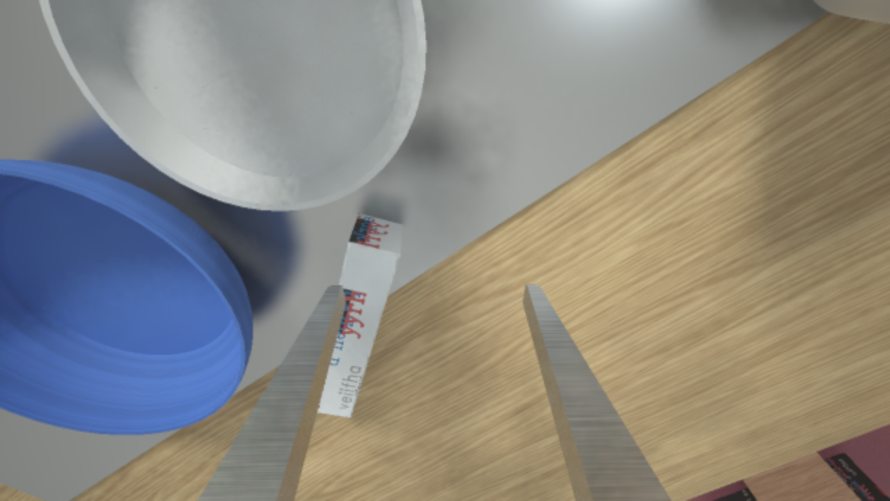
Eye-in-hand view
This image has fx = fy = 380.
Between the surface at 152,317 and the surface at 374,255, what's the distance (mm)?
126
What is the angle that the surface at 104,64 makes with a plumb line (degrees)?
20
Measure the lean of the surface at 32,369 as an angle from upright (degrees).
24
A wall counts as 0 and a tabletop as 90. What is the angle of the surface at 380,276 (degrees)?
90
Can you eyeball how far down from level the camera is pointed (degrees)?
59
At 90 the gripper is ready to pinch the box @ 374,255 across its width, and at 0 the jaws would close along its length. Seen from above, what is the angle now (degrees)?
73
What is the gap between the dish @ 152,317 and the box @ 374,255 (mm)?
31
